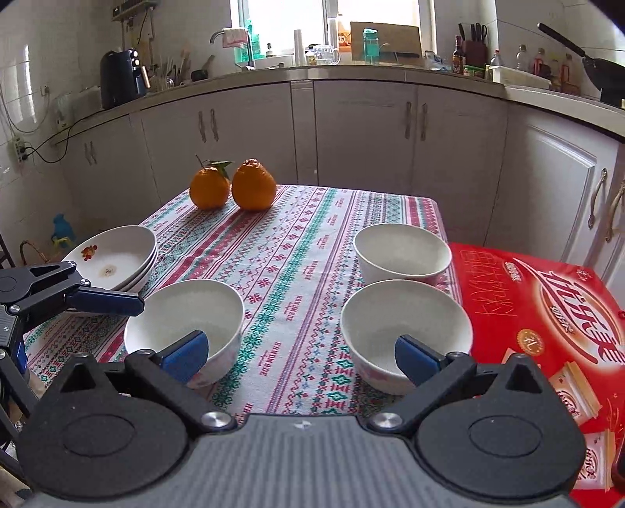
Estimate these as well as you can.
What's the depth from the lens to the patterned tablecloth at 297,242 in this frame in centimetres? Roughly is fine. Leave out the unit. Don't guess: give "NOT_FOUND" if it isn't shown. 43
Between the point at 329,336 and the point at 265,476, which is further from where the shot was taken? point at 329,336
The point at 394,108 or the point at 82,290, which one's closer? point at 82,290
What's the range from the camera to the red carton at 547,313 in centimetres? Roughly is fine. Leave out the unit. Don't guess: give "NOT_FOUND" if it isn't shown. 28
